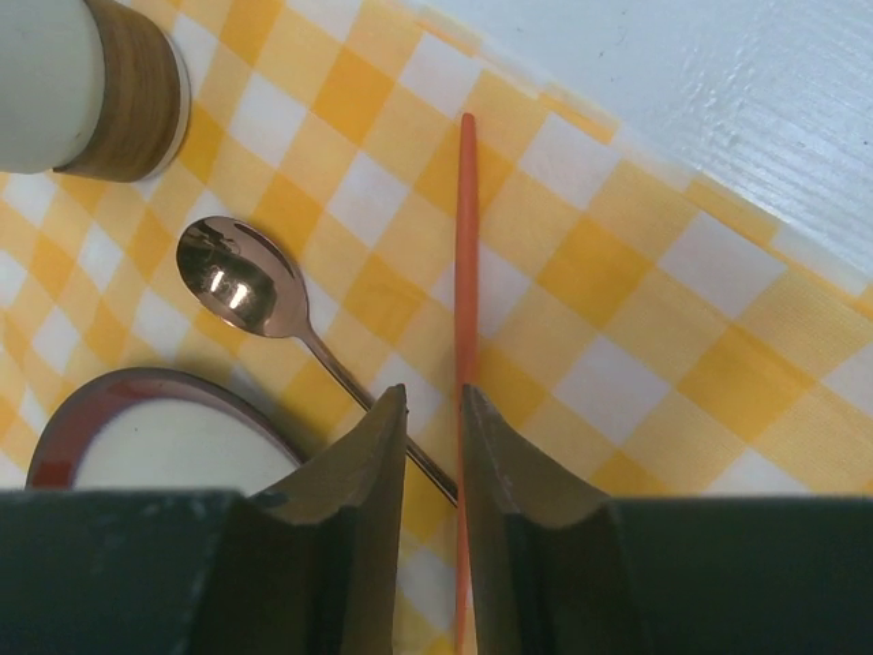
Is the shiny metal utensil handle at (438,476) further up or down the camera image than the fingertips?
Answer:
down
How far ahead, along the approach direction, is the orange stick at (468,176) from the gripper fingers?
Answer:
about 2.5 inches
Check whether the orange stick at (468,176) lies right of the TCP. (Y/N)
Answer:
Y
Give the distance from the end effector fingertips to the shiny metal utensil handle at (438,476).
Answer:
about 2.0 inches
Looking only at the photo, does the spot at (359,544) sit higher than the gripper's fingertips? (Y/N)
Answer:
N
